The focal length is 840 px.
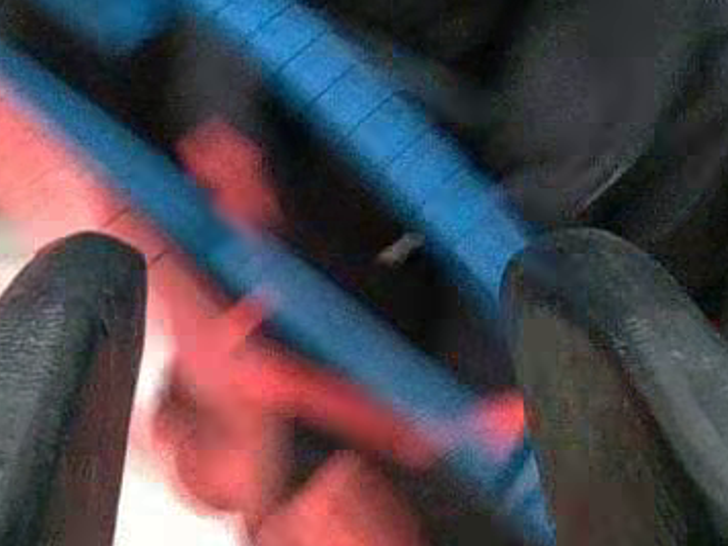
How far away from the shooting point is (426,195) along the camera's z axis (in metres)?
0.160

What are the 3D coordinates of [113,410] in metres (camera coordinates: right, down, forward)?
(-0.024, 0.013, 0.079)

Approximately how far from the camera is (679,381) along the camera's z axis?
0.070 meters

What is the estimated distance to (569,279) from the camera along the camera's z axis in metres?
0.087

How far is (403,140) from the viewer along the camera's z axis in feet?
0.528

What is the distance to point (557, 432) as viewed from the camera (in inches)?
3.54

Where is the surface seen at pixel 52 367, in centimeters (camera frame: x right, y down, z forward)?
(-2.5, 0.8, 6.4)

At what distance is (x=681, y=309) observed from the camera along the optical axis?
0.078 m

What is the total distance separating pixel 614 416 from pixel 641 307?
10mm

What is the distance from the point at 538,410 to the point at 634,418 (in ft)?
0.078

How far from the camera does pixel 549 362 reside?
0.299 feet

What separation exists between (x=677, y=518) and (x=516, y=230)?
96 millimetres

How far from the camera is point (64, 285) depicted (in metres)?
0.075

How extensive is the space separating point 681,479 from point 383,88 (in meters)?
0.113

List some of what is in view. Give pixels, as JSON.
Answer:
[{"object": "blue hanger", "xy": [334, 88]}]
